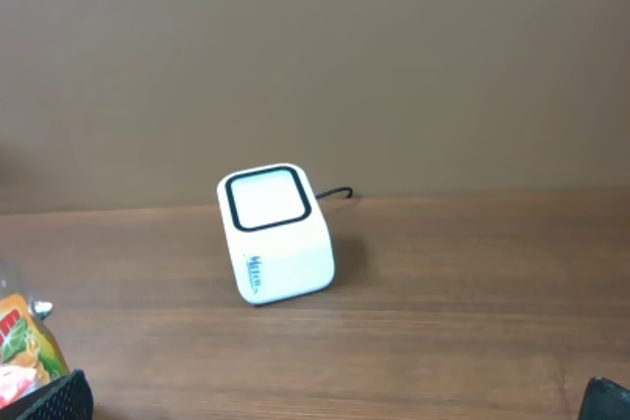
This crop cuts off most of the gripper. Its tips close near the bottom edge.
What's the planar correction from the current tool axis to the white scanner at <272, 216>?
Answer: left 2.3 inches; down 4.7 inches
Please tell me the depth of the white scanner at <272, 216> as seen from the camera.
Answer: 18.1 inches
